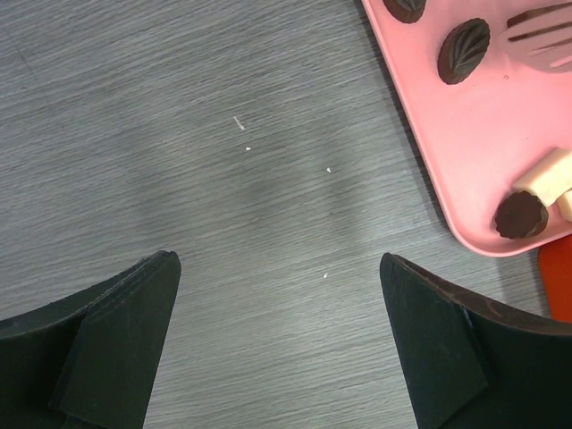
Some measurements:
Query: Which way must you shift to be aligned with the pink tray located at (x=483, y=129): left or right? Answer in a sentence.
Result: From the hand's current position, the pink tray located at (x=483, y=129) is to the right.
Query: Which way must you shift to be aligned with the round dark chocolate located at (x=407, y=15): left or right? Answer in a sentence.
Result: From the hand's current position, the round dark chocolate located at (x=407, y=15) is to the right.
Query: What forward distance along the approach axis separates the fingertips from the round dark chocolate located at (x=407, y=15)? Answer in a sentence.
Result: The round dark chocolate located at (x=407, y=15) lies ahead of the gripper tips, along the gripper axis, by 5.6 inches.
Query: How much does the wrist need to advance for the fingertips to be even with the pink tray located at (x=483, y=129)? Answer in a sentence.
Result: Looking down the gripper's axis, the fingertips are behind the pink tray located at (x=483, y=129) by 4.0 inches.
